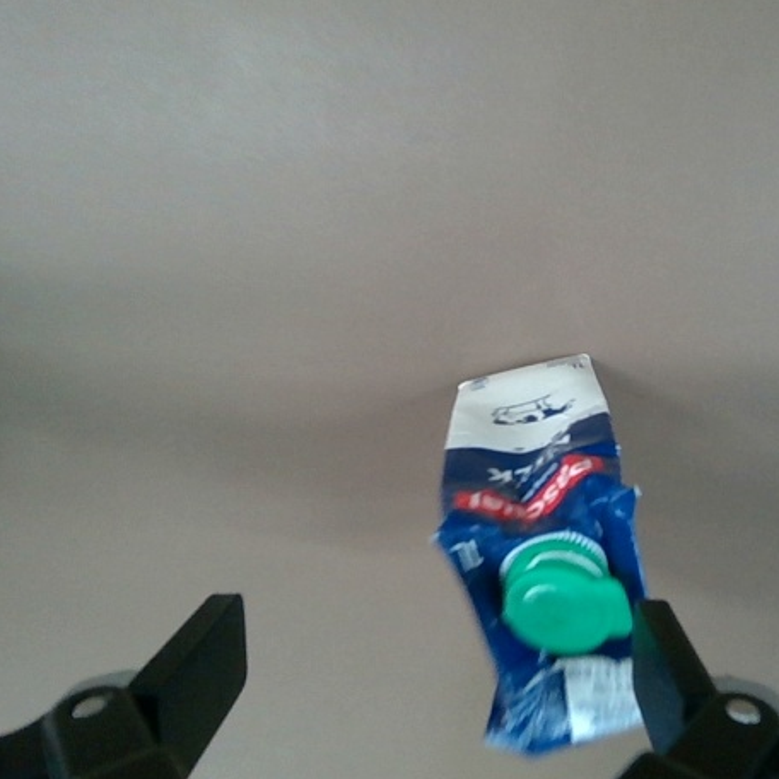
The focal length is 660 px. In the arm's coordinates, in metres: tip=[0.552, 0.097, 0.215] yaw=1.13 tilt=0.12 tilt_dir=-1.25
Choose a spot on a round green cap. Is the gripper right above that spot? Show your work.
Round green cap: pixel (568, 609)
Spot straight below the gripper: (459, 560)
Gap right in the image: about 0.031 m
Gap up in the image: about -0.009 m
Image right, in the arm's axes = (cos(yaw), sin(yaw)) = (cos(1.13), sin(1.13)) = (0.427, 0.904)
Image up, in the arm's axes = (-sin(yaw), cos(yaw)) = (-0.904, 0.427)
Move = gap right * image right + gap up * image up = 0.031 * (0.427, 0.904) + (-0.009) * (-0.904, 0.427) = (0.021, 0.024) m
New position = tip + move = (0.552, 0.097) + (0.021, 0.024) = (0.573, 0.121) m
Length of the move = sqrt(0.021^2 + 0.024^2) = 0.032 m
Lined up (within 0.02 m)? 0.032 >= 0.02, so no
